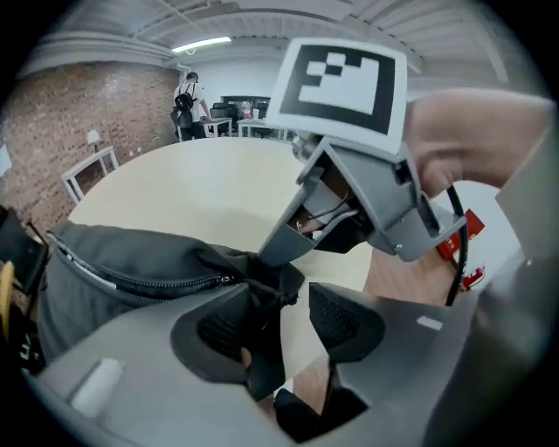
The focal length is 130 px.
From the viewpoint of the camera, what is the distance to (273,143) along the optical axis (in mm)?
663

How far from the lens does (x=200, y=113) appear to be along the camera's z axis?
1.60 metres

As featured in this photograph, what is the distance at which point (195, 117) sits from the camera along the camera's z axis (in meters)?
1.54

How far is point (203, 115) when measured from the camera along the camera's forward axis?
167.0cm

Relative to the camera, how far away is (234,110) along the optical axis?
3.25m

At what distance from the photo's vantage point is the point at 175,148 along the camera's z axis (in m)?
0.54

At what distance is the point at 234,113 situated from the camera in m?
3.33

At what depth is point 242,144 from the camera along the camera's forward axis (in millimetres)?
613
